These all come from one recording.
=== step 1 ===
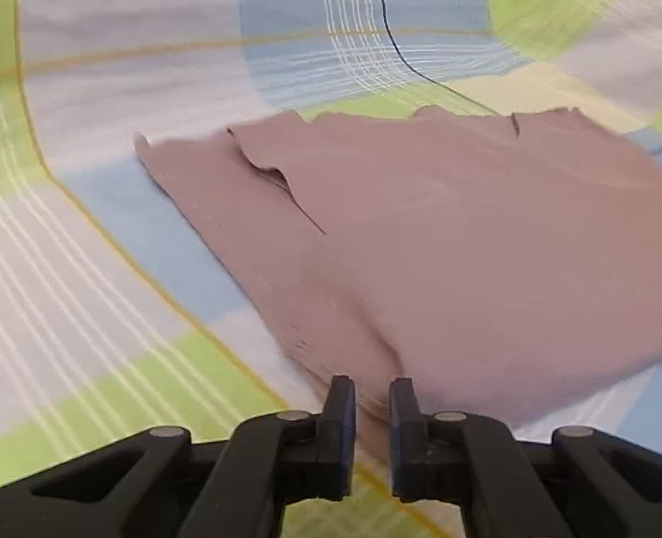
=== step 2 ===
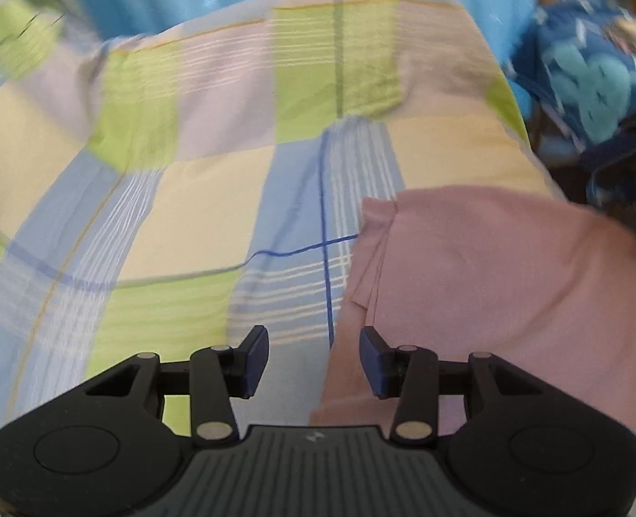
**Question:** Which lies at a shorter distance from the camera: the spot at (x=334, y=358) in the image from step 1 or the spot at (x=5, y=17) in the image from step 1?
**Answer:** The spot at (x=334, y=358) in the image from step 1

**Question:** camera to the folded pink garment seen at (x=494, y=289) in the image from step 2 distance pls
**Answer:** 20.3 cm

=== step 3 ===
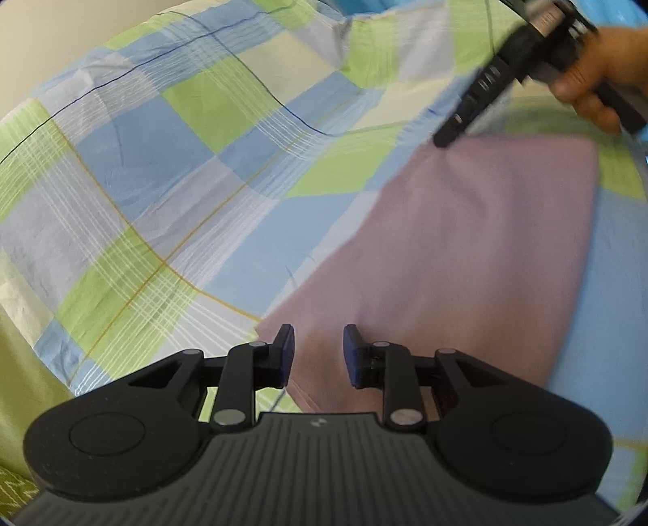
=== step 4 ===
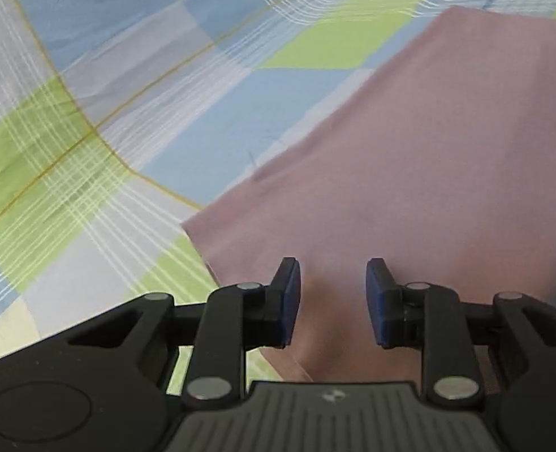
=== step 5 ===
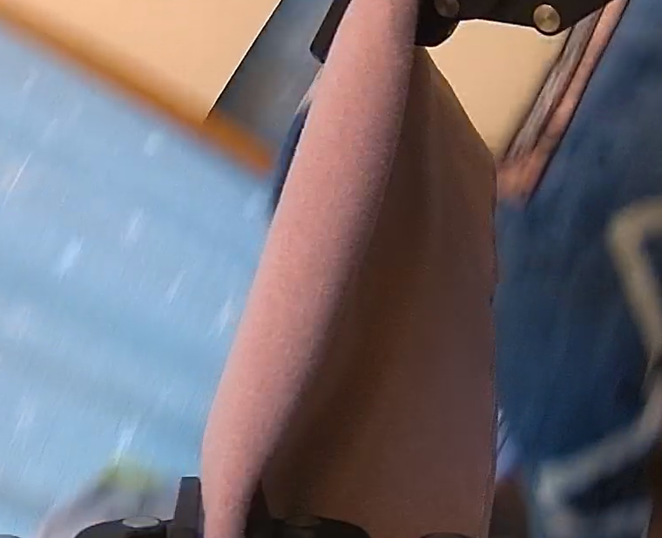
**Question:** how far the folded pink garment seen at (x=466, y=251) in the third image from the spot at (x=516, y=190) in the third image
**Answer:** 6.3 cm

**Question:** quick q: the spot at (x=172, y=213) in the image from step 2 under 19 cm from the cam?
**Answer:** Nope

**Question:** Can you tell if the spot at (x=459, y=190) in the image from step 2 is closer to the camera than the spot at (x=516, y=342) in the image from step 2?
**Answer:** Nope

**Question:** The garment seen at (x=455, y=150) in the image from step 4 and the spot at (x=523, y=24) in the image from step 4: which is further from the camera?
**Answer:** The spot at (x=523, y=24) in the image from step 4

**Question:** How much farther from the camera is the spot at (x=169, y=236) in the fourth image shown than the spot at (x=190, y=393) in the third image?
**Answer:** 21.4 cm

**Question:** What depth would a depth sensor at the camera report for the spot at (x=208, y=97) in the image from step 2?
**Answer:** 36.7 cm

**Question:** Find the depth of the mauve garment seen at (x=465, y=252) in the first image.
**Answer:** 27.8 cm

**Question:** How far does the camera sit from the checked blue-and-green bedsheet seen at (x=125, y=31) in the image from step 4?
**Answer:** 40.7 cm

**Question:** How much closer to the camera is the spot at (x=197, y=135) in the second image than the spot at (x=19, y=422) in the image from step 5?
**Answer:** 19.2 cm

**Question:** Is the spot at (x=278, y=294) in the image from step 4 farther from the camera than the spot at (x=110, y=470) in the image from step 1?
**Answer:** Yep

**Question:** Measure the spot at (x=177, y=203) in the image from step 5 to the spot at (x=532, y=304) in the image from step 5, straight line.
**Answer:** 40.1 cm

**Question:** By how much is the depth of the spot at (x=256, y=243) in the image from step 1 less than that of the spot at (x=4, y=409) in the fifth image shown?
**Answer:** 30.5 cm

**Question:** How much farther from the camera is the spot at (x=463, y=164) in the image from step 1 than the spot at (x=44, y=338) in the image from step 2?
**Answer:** 11.1 cm

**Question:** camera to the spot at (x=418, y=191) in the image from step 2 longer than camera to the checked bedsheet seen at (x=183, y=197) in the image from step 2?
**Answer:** Nope

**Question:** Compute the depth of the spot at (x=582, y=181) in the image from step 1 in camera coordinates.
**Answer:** 36.5 cm

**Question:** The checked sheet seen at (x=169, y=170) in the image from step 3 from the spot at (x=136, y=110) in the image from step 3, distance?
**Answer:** 12.0 cm

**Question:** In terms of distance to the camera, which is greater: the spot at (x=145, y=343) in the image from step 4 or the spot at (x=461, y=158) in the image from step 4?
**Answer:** The spot at (x=461, y=158) in the image from step 4

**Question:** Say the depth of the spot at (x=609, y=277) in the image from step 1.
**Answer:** 27.9 cm

